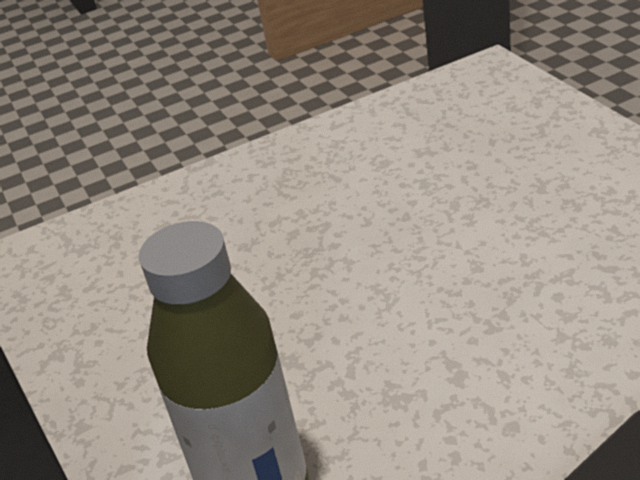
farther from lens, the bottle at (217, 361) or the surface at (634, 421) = the surface at (634, 421)
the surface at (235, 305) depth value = 32.9 centimeters
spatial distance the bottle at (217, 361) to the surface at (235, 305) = 2.1 centimeters
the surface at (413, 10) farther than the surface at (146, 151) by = 36.5 centimeters
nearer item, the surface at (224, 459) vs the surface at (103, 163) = the surface at (224, 459)
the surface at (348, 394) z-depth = 44.6 centimeters
